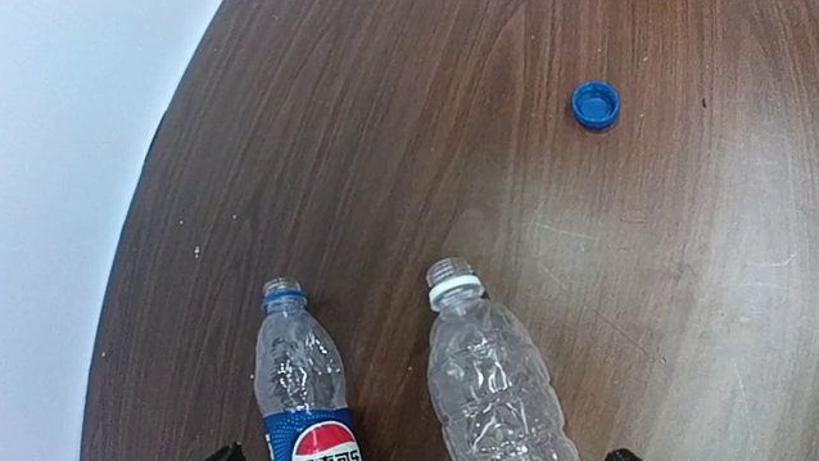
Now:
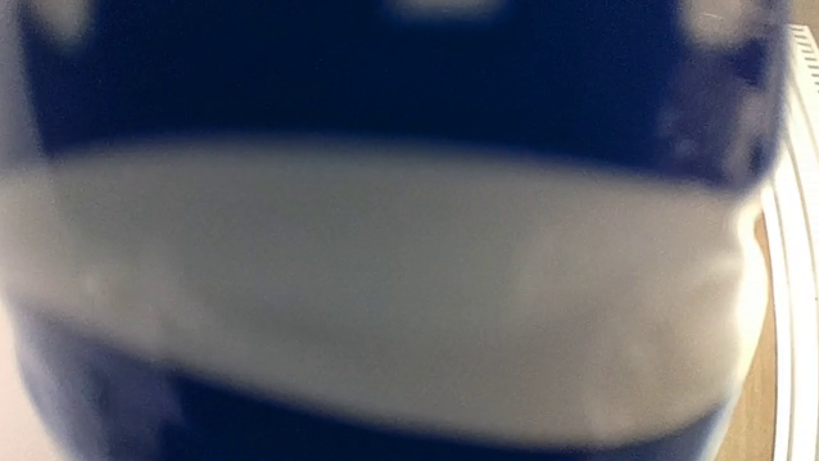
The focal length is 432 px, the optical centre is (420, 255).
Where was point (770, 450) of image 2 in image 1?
out of view
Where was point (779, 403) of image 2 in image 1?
out of view
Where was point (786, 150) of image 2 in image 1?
out of view
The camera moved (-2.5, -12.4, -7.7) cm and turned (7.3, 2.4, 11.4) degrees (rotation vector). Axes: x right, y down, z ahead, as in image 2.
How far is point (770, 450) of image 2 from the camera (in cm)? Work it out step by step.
In image 1: out of view, so can't triangulate
Depth by eye ≈ 24.9 cm
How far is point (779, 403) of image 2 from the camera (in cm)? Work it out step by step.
In image 1: out of view, so can't triangulate
Depth by eye ≈ 25.6 cm
